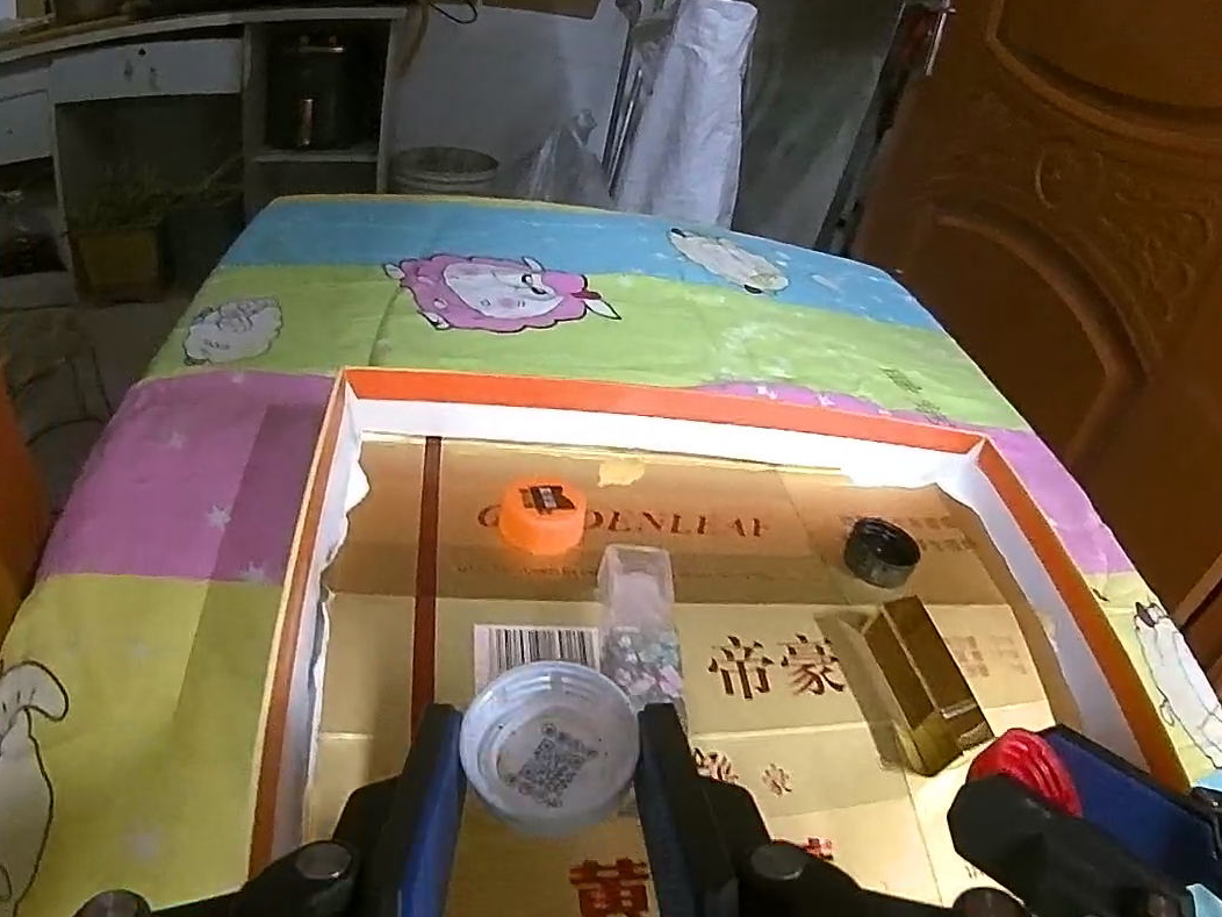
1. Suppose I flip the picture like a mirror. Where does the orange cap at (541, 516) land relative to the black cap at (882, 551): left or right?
Right
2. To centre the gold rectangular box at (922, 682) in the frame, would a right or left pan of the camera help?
Right
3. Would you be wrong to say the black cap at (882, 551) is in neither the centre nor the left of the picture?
No
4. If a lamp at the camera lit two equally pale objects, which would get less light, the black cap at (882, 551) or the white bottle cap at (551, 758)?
The black cap
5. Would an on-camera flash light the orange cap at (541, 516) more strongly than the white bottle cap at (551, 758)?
No
